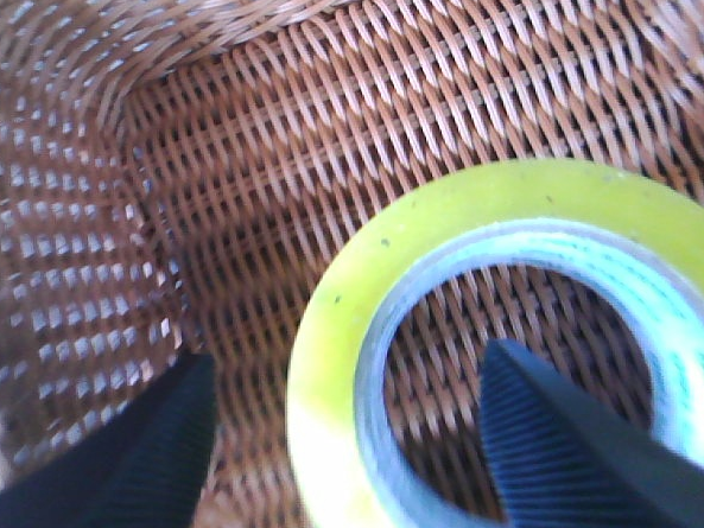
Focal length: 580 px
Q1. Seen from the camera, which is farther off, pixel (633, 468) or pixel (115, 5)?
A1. pixel (115, 5)

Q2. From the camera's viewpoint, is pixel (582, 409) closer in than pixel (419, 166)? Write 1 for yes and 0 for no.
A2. 1

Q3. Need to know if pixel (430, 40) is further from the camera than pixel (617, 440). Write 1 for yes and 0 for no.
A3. 1

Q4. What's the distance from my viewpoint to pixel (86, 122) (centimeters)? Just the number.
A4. 20.2

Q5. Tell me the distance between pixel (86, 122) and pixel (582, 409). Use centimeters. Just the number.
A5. 18.5

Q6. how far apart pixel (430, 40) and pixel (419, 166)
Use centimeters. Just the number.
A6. 4.4

